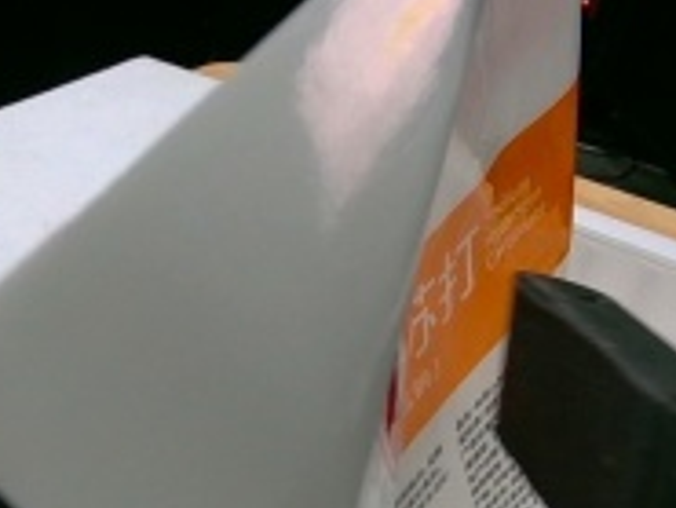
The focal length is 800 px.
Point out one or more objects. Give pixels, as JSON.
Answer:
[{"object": "packet", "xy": [356, 341]}]

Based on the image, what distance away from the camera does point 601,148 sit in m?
1.932

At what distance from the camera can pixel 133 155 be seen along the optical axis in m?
0.406

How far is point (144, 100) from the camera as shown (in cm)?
46.2

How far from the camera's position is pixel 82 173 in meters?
0.388

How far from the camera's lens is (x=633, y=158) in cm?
184.2

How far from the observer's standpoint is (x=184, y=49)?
4.635ft

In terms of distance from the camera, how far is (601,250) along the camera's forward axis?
20.2 centimetres
